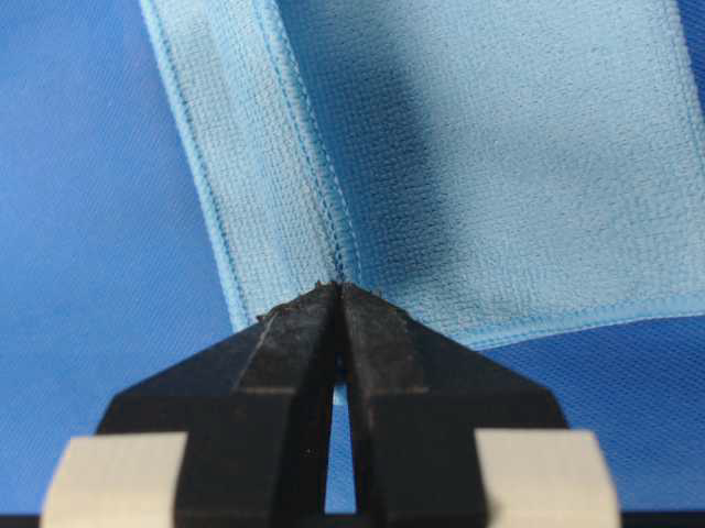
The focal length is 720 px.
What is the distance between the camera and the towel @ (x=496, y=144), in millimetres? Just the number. 181
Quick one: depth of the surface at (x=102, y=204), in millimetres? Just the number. 205
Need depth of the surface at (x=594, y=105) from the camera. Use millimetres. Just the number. 179
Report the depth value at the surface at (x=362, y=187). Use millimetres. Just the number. 182
